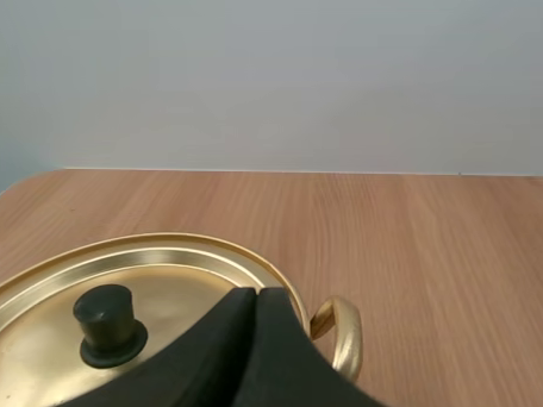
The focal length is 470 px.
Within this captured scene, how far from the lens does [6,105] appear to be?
51.4cm

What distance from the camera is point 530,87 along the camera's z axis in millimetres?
422

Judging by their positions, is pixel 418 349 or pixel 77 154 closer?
pixel 418 349

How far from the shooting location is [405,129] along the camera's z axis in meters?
0.463

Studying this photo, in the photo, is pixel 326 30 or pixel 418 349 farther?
pixel 326 30

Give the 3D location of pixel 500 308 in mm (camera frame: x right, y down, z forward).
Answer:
(160, 74, 312)

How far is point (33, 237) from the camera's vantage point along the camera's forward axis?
0.431 meters

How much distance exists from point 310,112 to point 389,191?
11.3cm

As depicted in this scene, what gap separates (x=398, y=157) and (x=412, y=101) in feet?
0.206

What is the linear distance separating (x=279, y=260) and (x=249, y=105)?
0.580ft

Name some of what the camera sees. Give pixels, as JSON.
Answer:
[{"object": "lidded pot", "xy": [4, 370]}]

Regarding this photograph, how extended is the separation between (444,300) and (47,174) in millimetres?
445

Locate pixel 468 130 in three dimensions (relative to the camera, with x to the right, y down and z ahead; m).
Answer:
(0.200, -0.075, 0.454)

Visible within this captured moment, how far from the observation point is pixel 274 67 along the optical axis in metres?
0.447

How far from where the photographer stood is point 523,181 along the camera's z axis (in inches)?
18.11

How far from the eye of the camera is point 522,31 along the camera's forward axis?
1.302ft

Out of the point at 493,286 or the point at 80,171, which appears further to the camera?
the point at 80,171

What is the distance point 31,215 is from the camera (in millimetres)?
462
